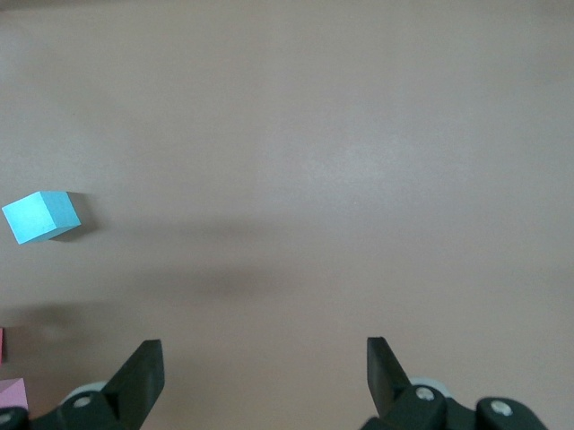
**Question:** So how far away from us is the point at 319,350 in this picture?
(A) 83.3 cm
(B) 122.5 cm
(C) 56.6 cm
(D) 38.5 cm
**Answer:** (C)

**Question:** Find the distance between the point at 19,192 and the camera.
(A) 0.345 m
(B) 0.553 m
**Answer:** (B)

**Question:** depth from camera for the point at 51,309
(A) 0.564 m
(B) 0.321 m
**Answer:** (A)

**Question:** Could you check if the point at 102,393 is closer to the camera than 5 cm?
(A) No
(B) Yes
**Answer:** (A)

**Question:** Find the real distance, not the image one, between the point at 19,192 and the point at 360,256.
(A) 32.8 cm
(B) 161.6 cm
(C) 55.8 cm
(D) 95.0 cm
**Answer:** (C)

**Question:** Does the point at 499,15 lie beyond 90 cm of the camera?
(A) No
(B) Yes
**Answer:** (A)

